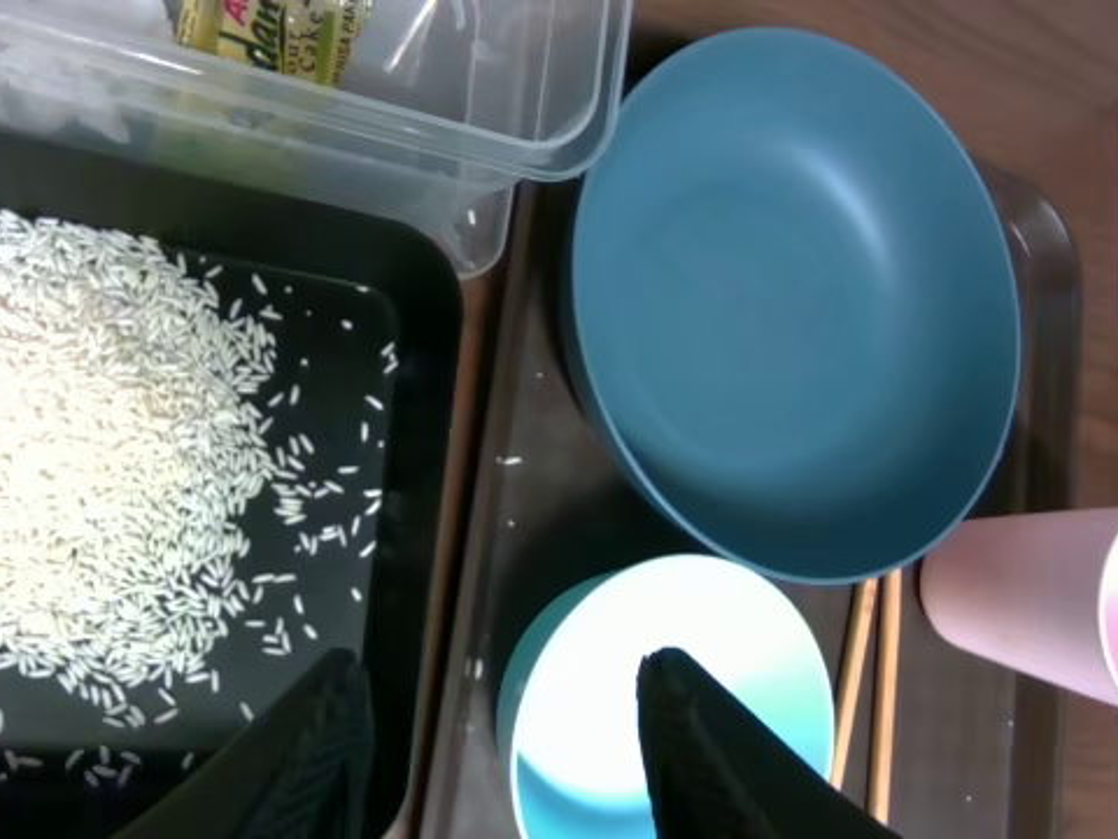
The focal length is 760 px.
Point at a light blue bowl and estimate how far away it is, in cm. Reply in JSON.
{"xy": [688, 602], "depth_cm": 27.6}
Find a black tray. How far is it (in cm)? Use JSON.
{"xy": [366, 276], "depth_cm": 25.7}
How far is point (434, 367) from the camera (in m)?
0.253
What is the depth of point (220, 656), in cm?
23.8
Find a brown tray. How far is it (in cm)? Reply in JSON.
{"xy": [564, 525], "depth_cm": 28.3}
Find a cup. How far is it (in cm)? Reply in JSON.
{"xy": [1081, 595], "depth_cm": 26.4}
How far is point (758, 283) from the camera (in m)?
0.320
